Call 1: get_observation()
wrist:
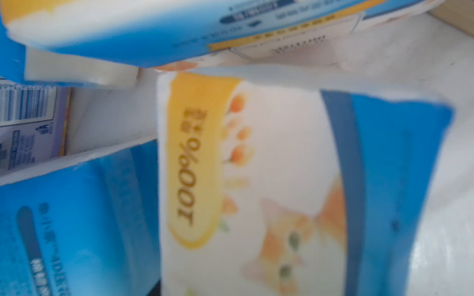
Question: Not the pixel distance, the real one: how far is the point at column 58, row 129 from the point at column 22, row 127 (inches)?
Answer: 0.9 in

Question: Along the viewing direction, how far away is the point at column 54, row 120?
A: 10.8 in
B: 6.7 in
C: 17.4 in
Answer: B

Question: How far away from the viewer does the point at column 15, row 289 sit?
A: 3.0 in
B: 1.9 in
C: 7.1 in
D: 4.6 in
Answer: D

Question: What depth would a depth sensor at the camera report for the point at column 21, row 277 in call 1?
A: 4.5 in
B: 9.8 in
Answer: A

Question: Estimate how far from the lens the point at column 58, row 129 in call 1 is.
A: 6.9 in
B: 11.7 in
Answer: A

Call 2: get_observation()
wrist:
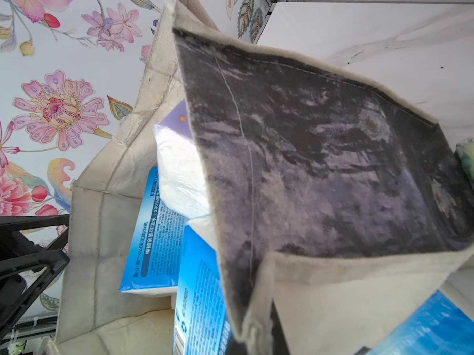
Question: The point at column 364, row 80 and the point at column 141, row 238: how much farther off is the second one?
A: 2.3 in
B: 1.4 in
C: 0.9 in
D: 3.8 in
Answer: A

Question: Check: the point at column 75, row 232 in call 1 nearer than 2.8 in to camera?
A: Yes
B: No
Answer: B

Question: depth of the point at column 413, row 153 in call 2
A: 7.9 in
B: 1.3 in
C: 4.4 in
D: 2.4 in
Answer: A

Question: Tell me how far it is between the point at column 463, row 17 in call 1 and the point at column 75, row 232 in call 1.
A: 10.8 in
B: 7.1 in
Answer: B

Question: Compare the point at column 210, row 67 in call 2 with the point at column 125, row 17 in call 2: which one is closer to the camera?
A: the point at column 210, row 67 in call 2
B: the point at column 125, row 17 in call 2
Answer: A

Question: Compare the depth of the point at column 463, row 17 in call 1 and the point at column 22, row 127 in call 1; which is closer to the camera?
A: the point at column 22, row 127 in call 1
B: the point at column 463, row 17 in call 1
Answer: B

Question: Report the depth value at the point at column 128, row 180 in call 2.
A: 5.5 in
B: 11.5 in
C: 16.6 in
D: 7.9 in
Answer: B

